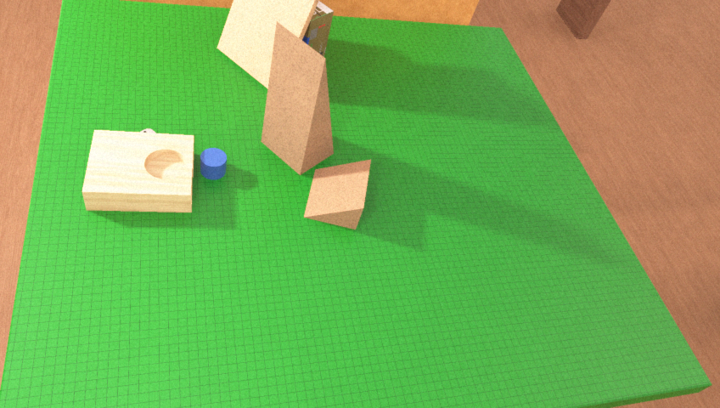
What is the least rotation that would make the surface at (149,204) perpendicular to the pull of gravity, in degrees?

90 degrees

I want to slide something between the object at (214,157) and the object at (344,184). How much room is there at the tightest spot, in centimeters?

11.4 centimeters

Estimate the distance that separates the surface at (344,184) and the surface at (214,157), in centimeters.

17.1 centimeters

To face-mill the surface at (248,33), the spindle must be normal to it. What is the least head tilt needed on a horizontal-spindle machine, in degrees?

21 degrees

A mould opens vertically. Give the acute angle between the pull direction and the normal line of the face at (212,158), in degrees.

0 degrees

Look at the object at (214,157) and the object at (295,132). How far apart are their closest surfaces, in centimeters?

7.0 centimeters

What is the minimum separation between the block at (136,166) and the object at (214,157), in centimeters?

0.9 centimeters

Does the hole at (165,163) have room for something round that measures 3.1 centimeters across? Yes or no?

yes

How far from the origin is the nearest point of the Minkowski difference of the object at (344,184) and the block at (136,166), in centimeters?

14.0 centimeters

